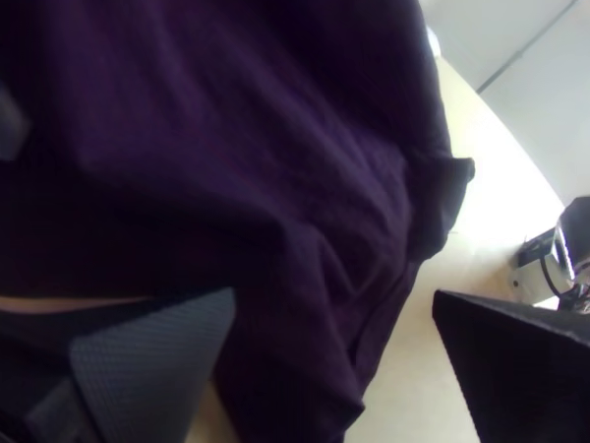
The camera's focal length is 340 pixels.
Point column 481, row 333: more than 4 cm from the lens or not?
yep
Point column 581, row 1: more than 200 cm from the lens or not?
nope
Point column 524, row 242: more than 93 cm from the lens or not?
nope
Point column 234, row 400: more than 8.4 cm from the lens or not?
yep
